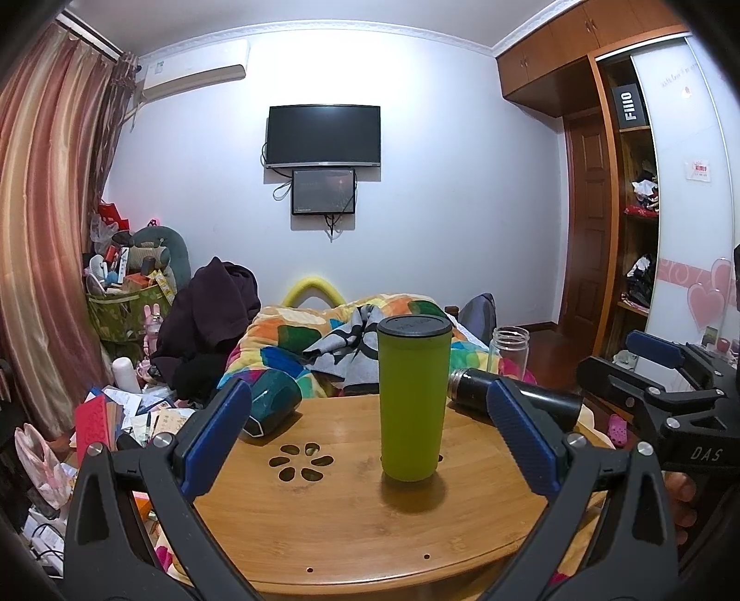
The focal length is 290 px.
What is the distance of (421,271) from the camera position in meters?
2.008

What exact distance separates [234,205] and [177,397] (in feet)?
4.467

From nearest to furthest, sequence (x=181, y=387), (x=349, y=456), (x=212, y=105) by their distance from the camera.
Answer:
1. (x=349, y=456)
2. (x=181, y=387)
3. (x=212, y=105)

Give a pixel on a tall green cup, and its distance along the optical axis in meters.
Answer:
(413, 400), 0.226 meters

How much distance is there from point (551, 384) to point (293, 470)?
1.846 metres

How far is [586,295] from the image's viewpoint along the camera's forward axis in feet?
6.432

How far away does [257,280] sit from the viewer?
71.25 inches

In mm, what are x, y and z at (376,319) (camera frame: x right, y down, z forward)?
(19, 57, 778)

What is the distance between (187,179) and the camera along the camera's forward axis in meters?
1.528

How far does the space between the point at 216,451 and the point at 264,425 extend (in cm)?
28.1

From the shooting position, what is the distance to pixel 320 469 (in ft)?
0.930

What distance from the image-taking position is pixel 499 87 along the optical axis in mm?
1738

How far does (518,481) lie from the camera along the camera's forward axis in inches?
9.36

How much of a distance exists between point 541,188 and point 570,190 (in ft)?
1.056

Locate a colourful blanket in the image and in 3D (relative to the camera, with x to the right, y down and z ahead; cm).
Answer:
(297, 338), at (-23.7, 13.0, 90.0)

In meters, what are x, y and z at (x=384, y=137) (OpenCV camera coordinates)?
(0.100, -1.103, 1.718)

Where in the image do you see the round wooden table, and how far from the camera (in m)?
[352,532], 0.195 m

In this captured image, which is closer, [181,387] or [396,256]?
[181,387]

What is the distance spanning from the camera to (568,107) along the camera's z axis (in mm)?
1569
